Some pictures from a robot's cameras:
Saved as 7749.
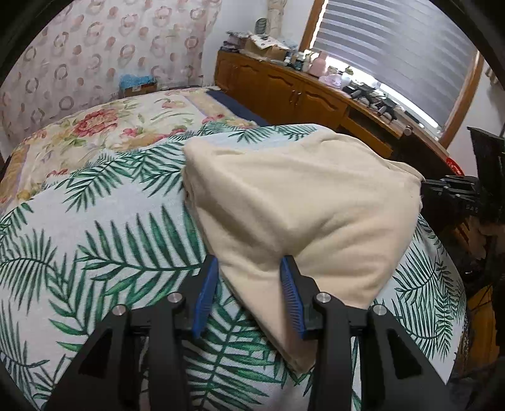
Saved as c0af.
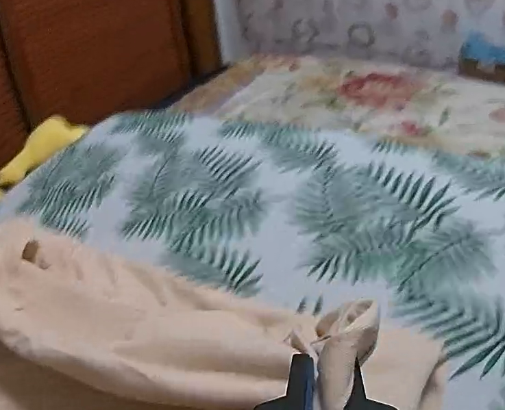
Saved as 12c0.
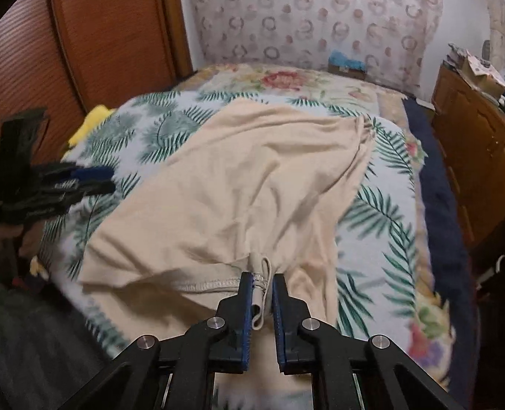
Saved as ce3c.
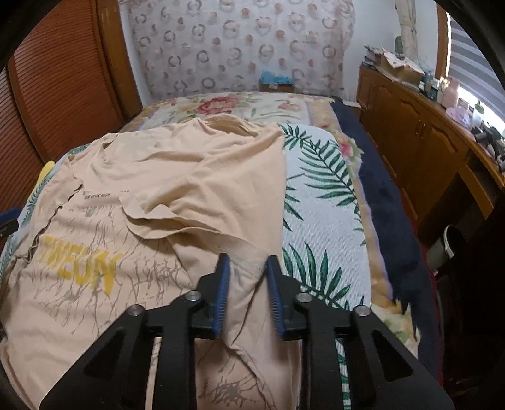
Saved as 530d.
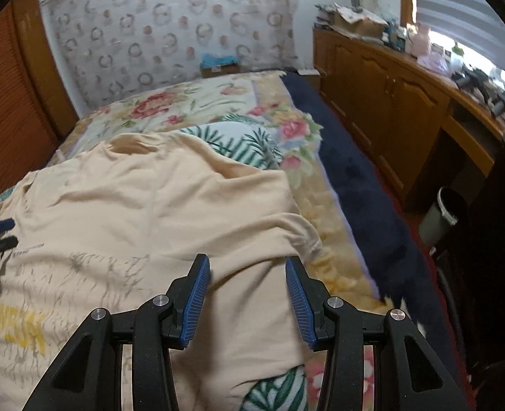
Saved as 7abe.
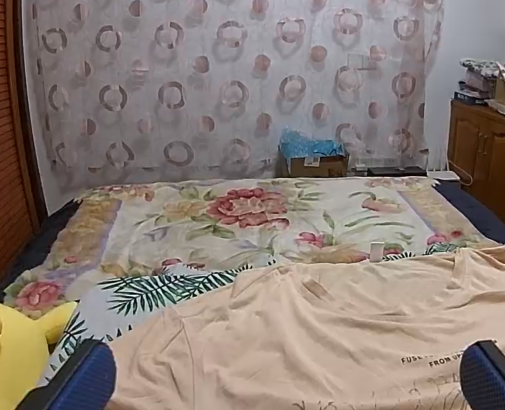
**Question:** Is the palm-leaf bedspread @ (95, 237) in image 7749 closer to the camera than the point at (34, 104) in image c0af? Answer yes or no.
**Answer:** Yes

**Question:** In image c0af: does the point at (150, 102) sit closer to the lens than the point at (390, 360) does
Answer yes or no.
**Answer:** No

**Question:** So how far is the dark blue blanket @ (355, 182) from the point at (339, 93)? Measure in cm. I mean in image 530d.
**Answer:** Approx. 128.8 centimeters

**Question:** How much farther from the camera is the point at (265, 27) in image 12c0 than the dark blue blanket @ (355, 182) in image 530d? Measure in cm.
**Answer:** 109.4 centimeters

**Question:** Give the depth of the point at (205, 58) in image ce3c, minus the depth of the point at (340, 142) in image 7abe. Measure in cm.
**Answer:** -71.5 centimeters

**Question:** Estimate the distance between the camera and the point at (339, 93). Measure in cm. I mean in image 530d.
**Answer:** Approx. 143.2 centimeters

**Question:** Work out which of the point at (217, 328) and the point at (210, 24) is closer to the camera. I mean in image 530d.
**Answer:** The point at (217, 328)

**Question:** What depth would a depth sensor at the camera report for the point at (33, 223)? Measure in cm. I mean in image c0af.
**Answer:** Approx. 47.2 centimeters

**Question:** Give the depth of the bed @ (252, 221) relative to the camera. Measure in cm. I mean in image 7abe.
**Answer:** Approx. 124.1 centimeters

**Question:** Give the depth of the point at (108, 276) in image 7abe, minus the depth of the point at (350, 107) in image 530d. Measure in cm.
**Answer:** -41.6 centimeters

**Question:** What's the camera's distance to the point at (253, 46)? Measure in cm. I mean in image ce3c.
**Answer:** Approx. 136.0 centimeters

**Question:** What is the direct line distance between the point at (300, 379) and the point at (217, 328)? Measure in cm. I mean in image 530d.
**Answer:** Approx. 5.9 centimeters

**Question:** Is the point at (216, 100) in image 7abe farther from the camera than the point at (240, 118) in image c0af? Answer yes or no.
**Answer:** Yes

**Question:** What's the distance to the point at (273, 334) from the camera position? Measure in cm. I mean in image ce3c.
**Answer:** Approx. 10.6 centimeters

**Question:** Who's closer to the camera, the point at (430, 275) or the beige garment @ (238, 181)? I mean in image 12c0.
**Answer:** The beige garment @ (238, 181)

